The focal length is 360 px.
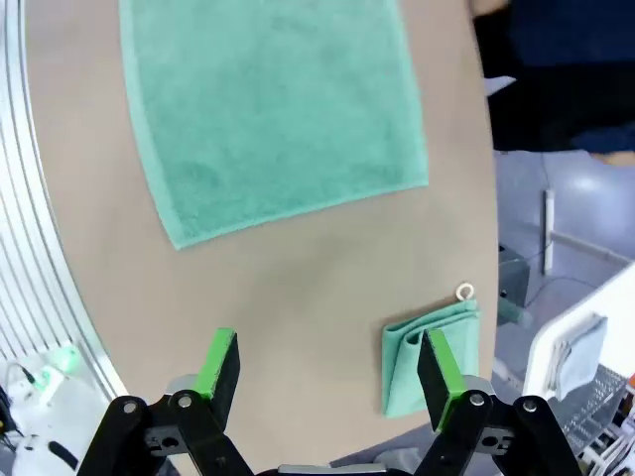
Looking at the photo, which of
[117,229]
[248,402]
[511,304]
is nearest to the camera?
[117,229]

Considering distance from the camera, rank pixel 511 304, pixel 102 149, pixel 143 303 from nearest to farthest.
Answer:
pixel 102 149, pixel 143 303, pixel 511 304

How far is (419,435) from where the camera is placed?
6.282 ft

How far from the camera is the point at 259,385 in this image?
47.4cm

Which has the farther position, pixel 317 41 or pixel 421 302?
pixel 421 302

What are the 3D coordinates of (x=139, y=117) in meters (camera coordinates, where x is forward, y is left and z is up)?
(0.345, 0.197, 0.142)

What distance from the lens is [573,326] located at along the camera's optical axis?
683 millimetres

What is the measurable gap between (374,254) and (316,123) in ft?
0.604

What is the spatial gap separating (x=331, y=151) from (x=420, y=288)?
23.5cm

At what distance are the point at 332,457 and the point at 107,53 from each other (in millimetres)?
688

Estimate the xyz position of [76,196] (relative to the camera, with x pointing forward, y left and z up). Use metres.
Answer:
(0.344, 0.276, 0.057)

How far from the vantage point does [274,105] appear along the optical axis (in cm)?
38.4

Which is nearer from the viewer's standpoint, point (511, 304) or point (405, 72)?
point (405, 72)

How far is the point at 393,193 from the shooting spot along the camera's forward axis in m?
0.454

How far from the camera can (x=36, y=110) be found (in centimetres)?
30.1

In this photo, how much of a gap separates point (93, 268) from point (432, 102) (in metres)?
0.476

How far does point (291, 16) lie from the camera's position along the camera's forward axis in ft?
1.179

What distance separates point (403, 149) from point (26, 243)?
0.599m

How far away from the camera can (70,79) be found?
0.307m

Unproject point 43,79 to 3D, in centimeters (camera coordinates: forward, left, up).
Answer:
(29.4, 31.8, 19.3)

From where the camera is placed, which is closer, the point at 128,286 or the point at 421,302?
the point at 128,286

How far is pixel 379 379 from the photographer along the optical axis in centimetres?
53.2

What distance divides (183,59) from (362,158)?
9.56 inches
